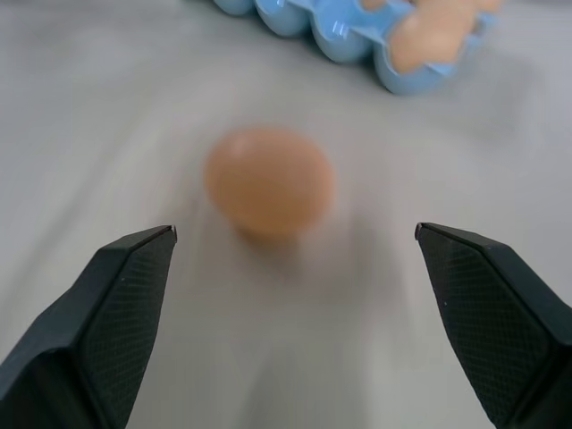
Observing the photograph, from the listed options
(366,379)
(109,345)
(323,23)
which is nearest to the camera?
(109,345)

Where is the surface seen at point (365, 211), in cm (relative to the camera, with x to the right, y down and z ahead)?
(3.8, -0.1, 15.6)

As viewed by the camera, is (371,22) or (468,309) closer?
(468,309)

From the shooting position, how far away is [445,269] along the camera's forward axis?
3.49 inches

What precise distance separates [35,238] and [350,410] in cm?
13.7

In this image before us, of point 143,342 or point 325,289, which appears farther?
point 325,289

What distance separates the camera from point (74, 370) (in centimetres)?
5.6

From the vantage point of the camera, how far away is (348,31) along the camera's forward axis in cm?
21.2

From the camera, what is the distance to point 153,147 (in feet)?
0.588

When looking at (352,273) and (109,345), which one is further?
(352,273)

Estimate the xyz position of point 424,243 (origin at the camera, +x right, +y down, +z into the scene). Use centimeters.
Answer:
(4.2, 0.8, 10.2)

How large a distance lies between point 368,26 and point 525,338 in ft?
0.684

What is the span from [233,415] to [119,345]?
0.180 feet

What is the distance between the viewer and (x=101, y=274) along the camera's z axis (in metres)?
0.067

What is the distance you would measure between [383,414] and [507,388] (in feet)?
0.176

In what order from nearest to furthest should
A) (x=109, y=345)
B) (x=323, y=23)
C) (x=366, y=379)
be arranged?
(x=109, y=345)
(x=366, y=379)
(x=323, y=23)

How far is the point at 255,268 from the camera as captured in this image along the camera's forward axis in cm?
13.7

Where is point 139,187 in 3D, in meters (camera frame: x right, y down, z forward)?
(-0.065, -0.013, 0.162)

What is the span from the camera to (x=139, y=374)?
7.4 cm

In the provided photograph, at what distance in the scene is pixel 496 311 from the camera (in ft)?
0.222

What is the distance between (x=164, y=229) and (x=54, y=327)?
4.4cm

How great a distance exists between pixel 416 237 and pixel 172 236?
0.239 feet

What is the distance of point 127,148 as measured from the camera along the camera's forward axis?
178 mm
